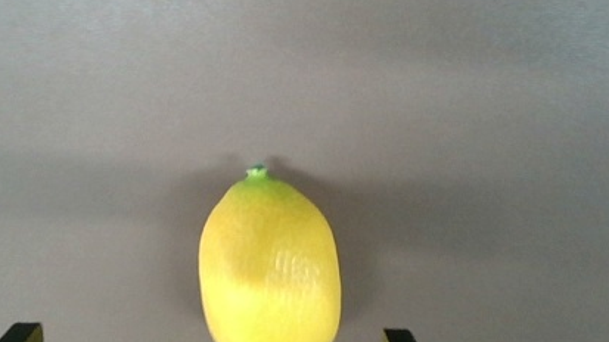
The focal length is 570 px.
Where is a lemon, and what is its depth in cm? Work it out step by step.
Location: (272, 271)
Edge pixels: (200, 277), (339, 265)
Apparent size = sqrt((339 - 200)**2 + (277 - 265)**2) = 140 px
True size ~ 5.9 cm
Depth = focal length * true size / apparent size = 570 * 5.9 / 140 = 24.0 cm
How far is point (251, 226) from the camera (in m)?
0.236
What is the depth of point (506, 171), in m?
0.267
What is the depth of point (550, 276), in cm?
27.7
